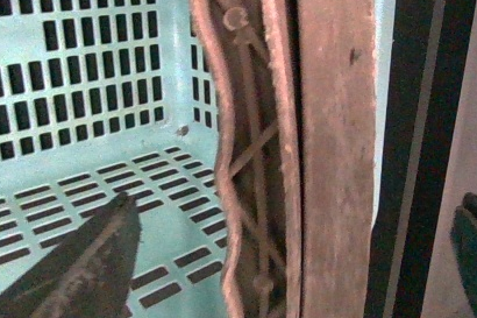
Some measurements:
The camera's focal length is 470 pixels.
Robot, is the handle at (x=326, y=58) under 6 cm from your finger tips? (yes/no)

yes

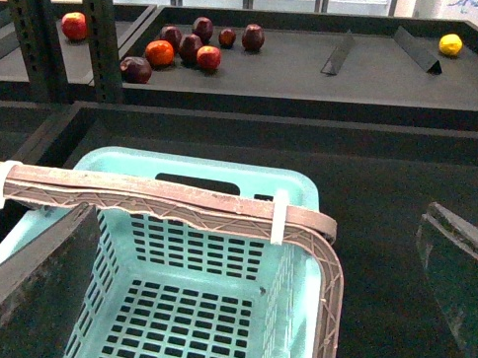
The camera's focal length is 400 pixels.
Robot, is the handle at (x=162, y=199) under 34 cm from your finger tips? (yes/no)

yes

